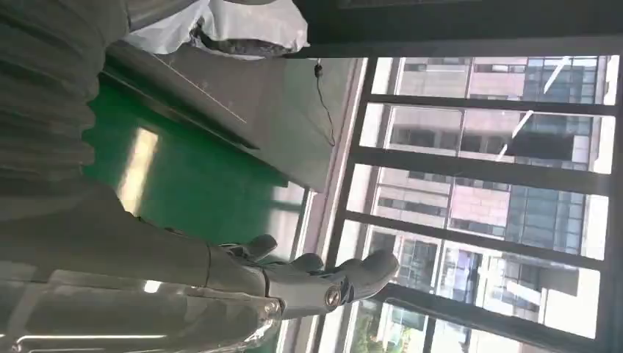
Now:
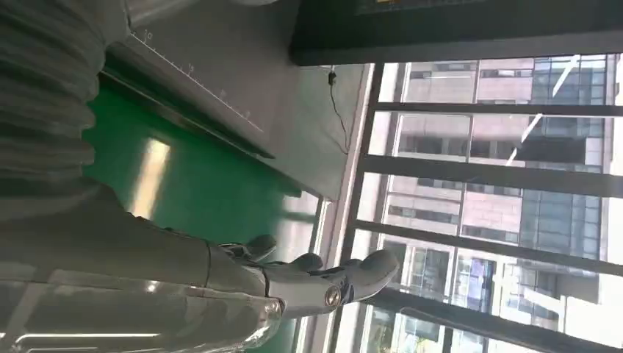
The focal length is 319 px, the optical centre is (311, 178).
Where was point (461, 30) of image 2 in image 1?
[440, 29]
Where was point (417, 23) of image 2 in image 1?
[399, 21]
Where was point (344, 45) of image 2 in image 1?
[329, 40]
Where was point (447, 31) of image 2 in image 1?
[428, 30]
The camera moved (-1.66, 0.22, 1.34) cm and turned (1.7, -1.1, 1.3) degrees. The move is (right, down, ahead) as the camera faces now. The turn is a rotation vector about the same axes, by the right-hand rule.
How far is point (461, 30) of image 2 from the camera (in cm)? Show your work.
Match in image 1: (440, 29)
Lens distortion: small
Corrected for the turn = (440, 29) rotated by (-1.7, 1.1, -1.3) degrees = (442, 36)
Disparity in x = 442 - 461 = -19 px
Pixels from centre = 442 - 311 = 131 px
Depth = (focal length · move right - pixels from centre · move ahead) / disparity = (319 · (-1.66) - 131 · 1.34) / (-19) = (-529.54 - 175.54) / (-19) = -705.08 / (-19) = 37.1 cm
